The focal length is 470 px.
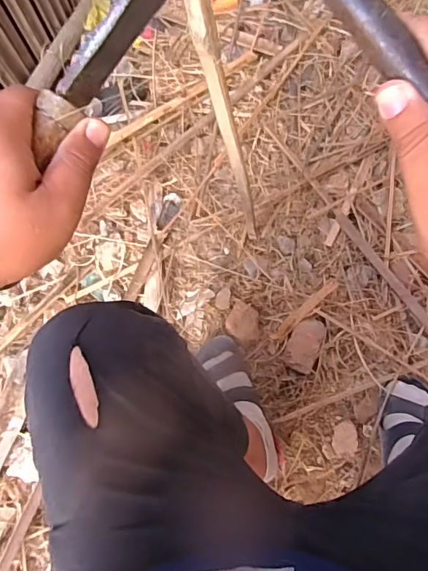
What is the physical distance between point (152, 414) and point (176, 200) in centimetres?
58.1

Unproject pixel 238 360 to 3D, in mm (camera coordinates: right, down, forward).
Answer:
(49, 137, 830)

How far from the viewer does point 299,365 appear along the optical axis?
0.82 m

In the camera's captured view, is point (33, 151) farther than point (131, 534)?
No

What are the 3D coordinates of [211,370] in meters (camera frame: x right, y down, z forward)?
(0.002, 0.154, 0.825)

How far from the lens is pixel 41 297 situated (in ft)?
3.06

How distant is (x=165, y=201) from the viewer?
970mm

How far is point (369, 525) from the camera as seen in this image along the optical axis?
39.6 cm

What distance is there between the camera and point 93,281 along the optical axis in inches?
37.16

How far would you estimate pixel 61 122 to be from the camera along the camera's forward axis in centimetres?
27.5

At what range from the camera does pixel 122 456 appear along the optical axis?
45.7cm

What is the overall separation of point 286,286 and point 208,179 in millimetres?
288

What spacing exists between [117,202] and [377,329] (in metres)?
0.57

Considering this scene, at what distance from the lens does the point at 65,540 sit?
456mm

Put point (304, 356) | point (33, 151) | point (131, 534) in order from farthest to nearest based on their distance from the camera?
point (304, 356)
point (131, 534)
point (33, 151)

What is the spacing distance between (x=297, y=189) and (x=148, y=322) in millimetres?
548

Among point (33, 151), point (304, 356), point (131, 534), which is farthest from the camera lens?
point (304, 356)

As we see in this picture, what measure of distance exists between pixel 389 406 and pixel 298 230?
0.39 meters

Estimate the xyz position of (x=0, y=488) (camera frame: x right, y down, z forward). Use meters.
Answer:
(-0.345, 0.338, 0.802)

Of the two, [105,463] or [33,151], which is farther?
[105,463]

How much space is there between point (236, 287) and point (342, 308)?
0.679 feet

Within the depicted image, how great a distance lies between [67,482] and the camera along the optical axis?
46.4 cm
